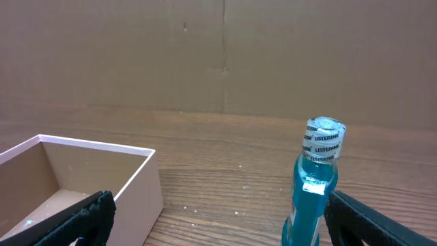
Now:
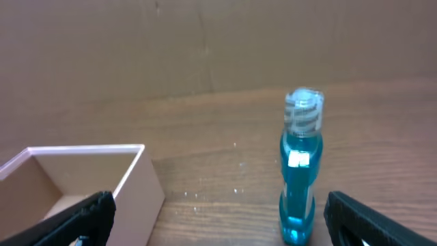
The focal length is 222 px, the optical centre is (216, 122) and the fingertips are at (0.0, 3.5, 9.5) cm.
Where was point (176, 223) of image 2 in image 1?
[171, 236]
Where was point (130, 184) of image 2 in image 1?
[133, 188]
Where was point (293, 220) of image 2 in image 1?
out of view
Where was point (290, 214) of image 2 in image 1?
[295, 244]
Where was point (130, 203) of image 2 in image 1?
[130, 208]
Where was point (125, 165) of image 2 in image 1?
[132, 168]
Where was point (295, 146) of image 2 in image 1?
[310, 171]
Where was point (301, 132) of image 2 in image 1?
[319, 158]
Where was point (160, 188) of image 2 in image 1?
[160, 198]
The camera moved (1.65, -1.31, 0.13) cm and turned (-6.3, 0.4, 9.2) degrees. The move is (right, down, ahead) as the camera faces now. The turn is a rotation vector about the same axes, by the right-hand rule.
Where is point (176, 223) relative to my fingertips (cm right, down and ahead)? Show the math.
In image 1: (171, 236)
Lens distortion: small
With the camera's turn undone = (171, 236) rotated by (6.3, -0.4, -9.2) degrees = (188, 212)
Shift in x = 188 - 176 = 12 px
Pixels from centre = 188 - 216 = -28 px
Depth = (focal length * move right - pixels from centre * move ahead) / shift = (222 * 1.65 - (-28) * 0.13) / 12 = (366.3 - (-3.64)) / 12 = 369.94 / 12 = 30.8 cm
Right of the camera = (x - centre x) * depth / focal length = (176 - 216) * 30.8 / 222 = -5.5 cm
Down from the camera = (y - centre y) * depth / focal length = (223 - 122) * 30.8 / 222 = 14.0 cm
Offset = (right, down, depth) - fingertips = (-5.5, 14.0, 30.8) - (0.0, 3.5, 9.5) = (-5.5, 10.5, 21.3) cm
Would closing now pinch that exact spot? no
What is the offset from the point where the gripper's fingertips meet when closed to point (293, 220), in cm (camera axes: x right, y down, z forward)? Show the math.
In image 1: out of view, so can't triangulate
Estimated depth ≈ 23.3 cm
Right of the camera = (x - centre x) * depth / focal length = (293 - 216) * 23.3 / 222 = 8.1 cm
Down from the camera = (y - centre y) * depth / focal length = (220 - 122) * 23.3 / 222 = 10.3 cm
Offset = (right, down, depth) - fingertips = (8.1, 10.3, 23.3) - (0.0, 3.5, 9.5) = (8.1, 6.8, 13.8) cm
Would closing now pinch that exact spot? no
